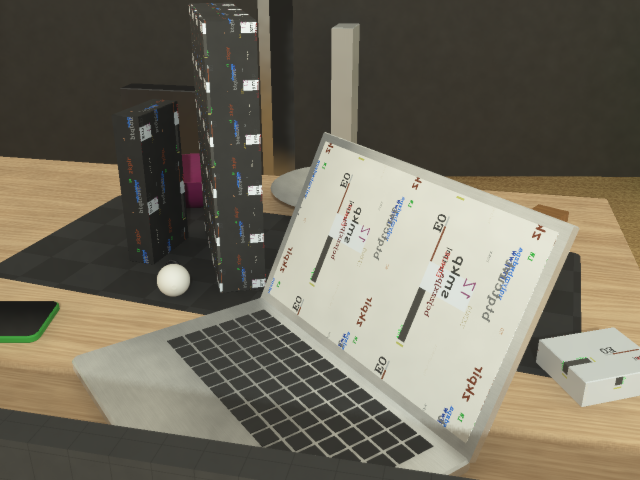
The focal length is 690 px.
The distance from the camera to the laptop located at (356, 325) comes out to 25in.
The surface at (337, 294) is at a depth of 27in.
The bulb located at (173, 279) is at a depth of 30in.
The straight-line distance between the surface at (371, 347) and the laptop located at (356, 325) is 1in.
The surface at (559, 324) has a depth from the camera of 29in.
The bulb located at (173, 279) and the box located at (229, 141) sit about 7in from each other.
